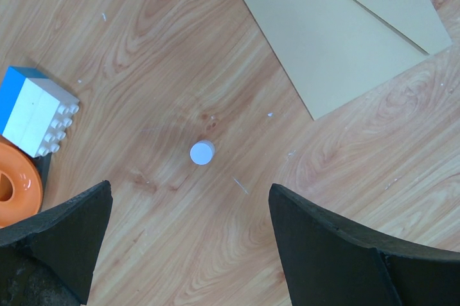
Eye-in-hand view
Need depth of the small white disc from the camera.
That's 24.3 cm.
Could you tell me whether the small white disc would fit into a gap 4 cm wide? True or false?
true
